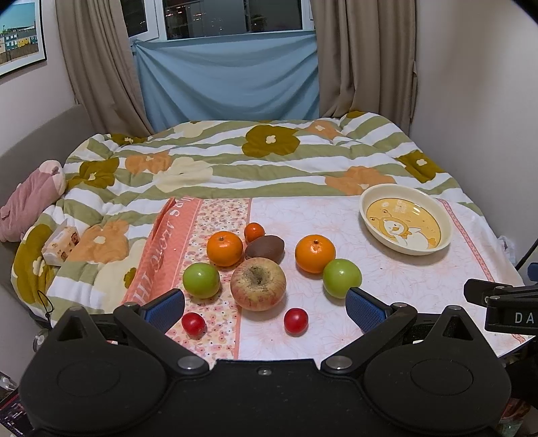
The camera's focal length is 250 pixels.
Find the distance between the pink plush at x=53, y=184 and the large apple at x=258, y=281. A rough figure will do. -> approx. 97 centimetres
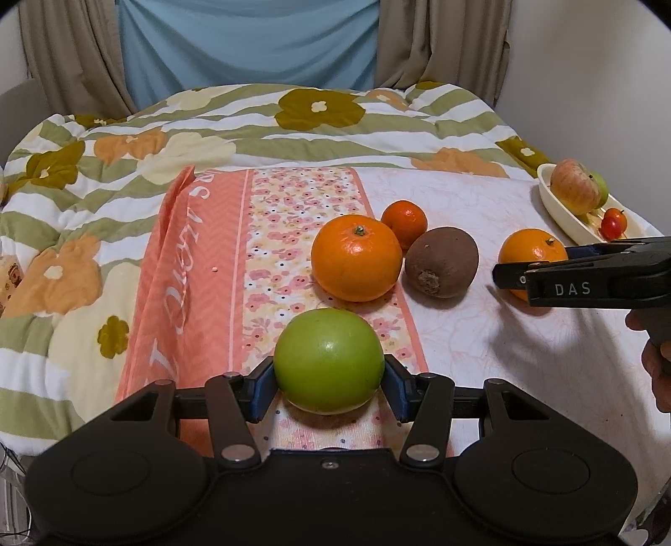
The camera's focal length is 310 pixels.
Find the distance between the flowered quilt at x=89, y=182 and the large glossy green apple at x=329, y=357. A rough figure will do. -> approx. 86 centimetres
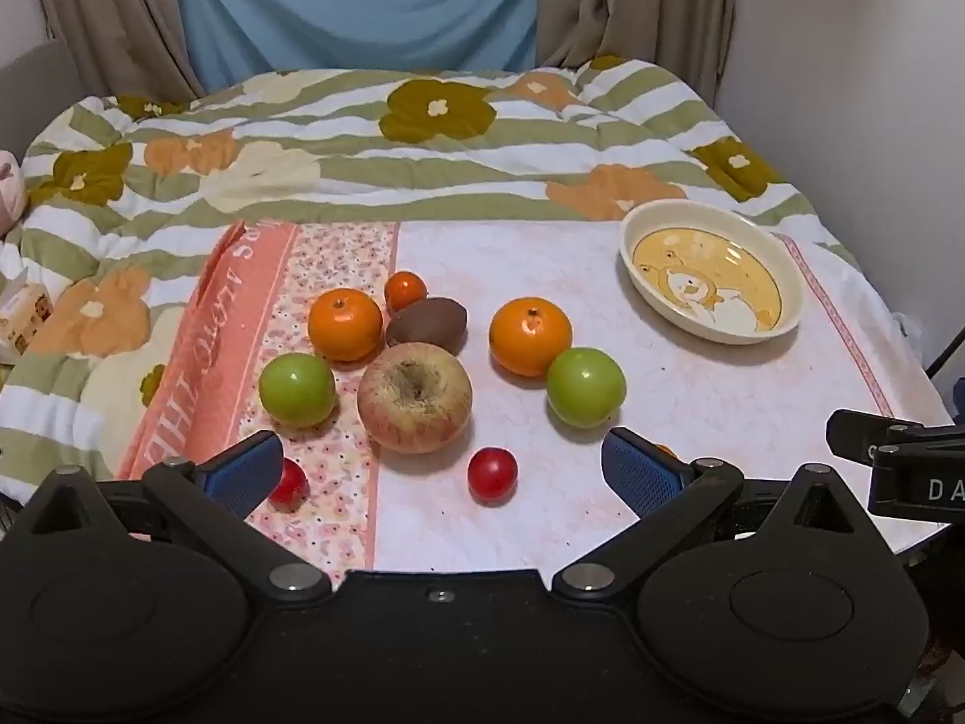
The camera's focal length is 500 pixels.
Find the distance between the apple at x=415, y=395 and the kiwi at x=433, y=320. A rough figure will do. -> approx. 9 centimetres
